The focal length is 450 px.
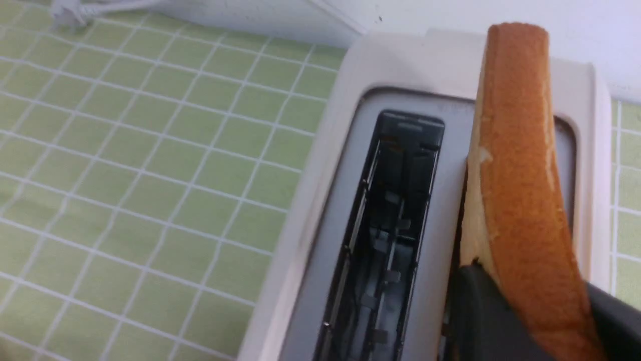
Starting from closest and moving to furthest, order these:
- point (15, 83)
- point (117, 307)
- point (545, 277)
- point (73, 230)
point (545, 277) → point (117, 307) → point (73, 230) → point (15, 83)

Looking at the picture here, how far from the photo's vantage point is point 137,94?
0.462m

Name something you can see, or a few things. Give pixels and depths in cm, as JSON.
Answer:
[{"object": "toast", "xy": [525, 200], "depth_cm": 8.8}]

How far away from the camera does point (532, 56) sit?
107 millimetres

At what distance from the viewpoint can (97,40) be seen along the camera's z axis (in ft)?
1.667

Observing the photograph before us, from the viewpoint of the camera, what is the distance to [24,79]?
1.598ft

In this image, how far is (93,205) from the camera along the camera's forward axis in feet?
1.310

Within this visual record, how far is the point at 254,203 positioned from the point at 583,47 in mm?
306

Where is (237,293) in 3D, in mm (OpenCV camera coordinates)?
(-71, 80, 348)

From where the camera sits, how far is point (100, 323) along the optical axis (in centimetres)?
34.5

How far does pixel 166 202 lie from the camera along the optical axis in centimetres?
39.5

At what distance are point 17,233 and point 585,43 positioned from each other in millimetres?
506

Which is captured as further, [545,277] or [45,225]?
[45,225]

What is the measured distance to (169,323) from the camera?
1.117 feet

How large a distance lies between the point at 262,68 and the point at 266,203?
15.7cm

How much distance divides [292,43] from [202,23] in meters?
0.106

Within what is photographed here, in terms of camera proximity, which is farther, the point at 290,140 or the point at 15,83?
the point at 15,83

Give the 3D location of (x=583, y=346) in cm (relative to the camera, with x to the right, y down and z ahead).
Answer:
(4.1, 2.6, 7.4)
